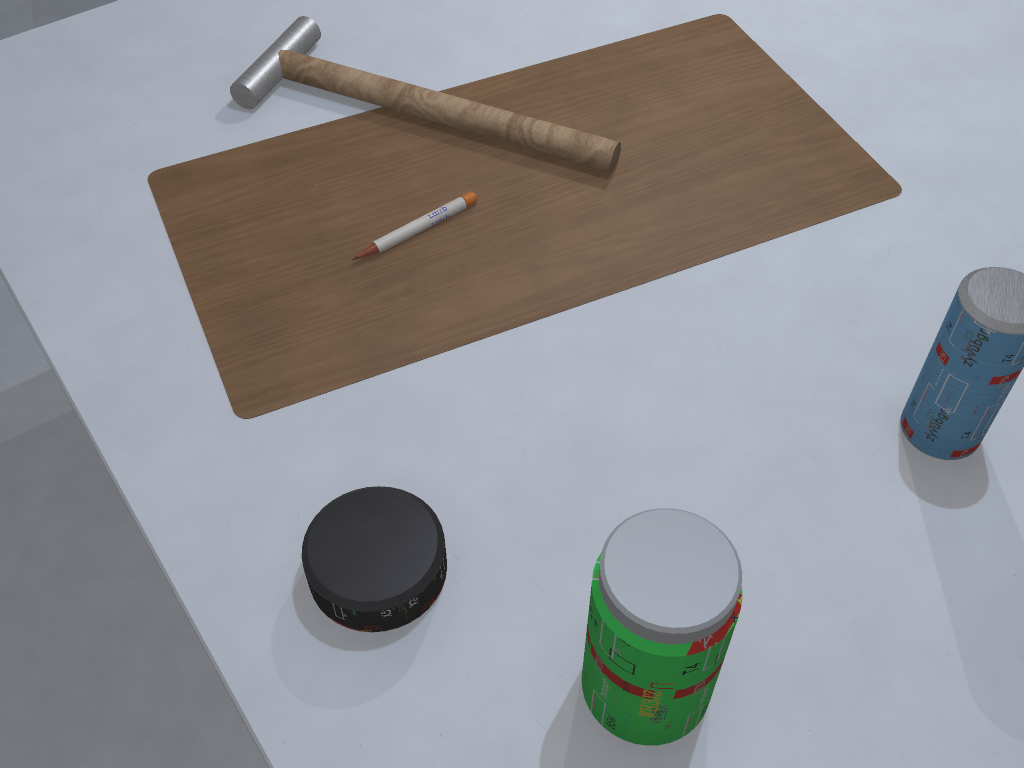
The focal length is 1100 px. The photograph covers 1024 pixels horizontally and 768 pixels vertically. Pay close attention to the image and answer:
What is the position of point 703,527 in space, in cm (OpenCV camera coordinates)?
(9.3, 7.0, 53.5)

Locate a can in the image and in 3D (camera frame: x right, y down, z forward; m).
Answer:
(969,366), at (0.273, -0.010, 0.655)

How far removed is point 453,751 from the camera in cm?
60.7

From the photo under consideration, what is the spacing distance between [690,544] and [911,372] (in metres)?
0.33

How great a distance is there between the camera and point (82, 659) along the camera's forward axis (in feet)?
4.32

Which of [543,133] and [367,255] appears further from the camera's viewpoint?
[543,133]

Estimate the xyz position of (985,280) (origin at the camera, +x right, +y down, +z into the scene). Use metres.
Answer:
(0.278, -0.061, 0.645)

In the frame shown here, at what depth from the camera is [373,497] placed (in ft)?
2.20

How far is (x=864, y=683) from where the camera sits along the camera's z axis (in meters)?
0.63

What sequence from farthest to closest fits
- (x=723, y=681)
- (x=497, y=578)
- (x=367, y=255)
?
(x=367, y=255), (x=497, y=578), (x=723, y=681)

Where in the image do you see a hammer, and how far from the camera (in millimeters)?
(412, 100), 936 millimeters

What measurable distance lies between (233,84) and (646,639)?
2.129 feet

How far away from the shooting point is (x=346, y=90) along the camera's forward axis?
0.96 meters

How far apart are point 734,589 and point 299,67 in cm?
65.4

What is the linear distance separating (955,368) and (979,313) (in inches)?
1.78

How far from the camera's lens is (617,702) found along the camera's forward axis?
573 mm

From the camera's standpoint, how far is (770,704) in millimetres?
623

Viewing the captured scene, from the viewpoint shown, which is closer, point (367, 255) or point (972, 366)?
point (972, 366)

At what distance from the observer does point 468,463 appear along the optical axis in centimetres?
72.8
